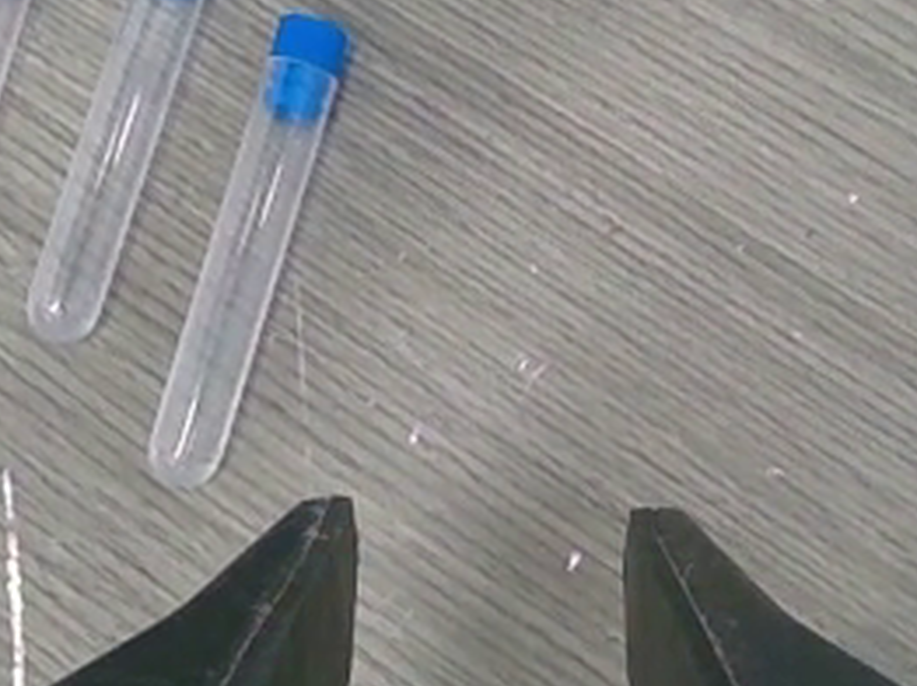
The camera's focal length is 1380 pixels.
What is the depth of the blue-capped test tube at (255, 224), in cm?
24.2
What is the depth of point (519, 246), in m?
0.241
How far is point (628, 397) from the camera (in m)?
0.234
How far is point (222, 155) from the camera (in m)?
0.249
